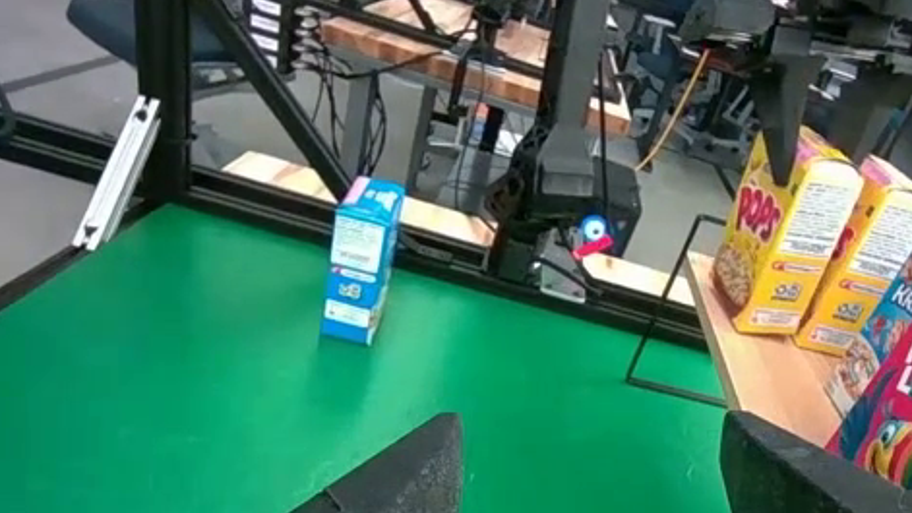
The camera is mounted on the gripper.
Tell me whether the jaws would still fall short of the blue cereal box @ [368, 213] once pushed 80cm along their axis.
no
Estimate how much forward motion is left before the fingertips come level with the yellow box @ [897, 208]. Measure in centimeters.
about 29.9cm
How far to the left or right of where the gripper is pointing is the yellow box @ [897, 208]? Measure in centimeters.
20.8cm to the right
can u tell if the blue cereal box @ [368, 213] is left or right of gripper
left
